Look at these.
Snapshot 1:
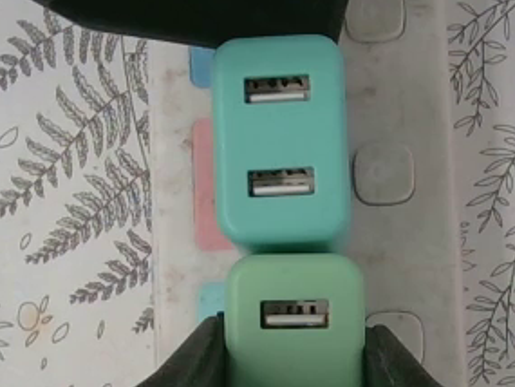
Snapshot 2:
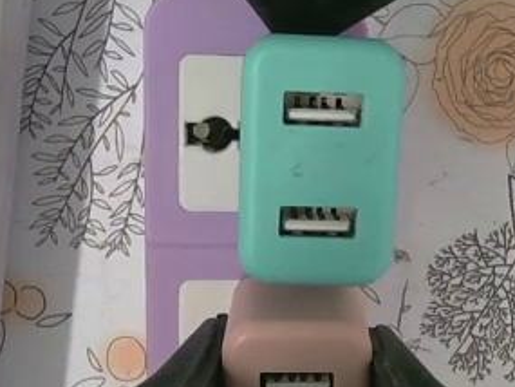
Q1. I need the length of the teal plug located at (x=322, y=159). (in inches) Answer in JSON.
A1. {"answer_in": 1.5}

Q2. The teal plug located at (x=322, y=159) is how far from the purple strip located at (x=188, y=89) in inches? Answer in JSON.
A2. {"answer_in": 2.0}

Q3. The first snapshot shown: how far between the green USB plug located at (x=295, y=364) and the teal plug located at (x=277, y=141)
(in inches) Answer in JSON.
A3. {"answer_in": 1.6}

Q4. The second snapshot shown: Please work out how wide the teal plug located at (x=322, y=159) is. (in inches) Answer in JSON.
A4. {"answer_in": 1.0}

